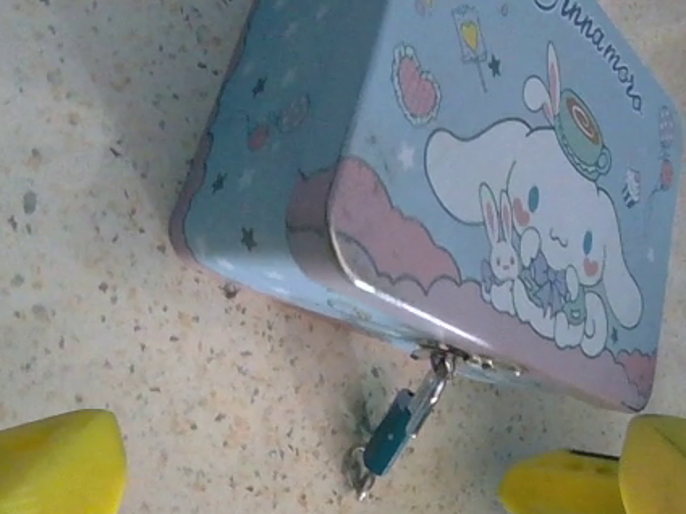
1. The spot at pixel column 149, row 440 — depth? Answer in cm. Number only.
18.5
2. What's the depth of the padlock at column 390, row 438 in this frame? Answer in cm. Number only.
22.0
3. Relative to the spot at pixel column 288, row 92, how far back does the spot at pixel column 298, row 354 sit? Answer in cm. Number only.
5.7
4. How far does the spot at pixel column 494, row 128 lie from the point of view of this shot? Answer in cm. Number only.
16.9
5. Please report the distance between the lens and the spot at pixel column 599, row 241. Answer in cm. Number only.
20.9
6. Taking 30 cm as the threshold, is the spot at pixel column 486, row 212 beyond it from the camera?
No
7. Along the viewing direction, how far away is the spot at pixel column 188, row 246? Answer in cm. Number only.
18.4
